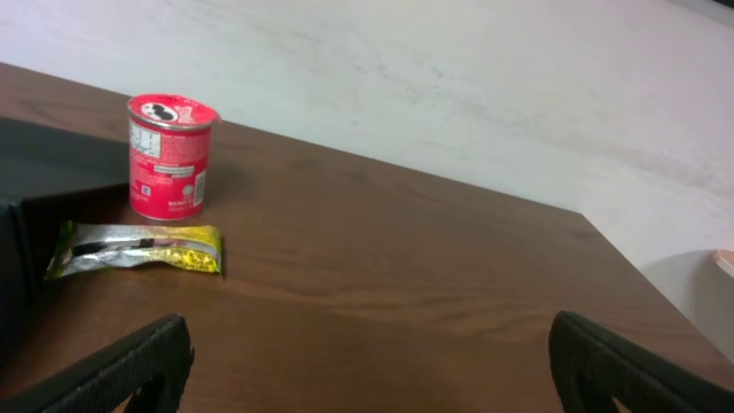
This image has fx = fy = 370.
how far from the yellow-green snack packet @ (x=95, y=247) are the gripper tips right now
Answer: About 27.7 cm.
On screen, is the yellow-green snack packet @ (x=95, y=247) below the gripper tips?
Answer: No.
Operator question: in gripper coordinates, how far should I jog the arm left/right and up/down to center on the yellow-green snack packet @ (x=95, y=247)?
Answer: Left 20.5 cm / down 7.5 cm.
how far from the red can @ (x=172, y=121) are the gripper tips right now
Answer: About 29.8 cm.
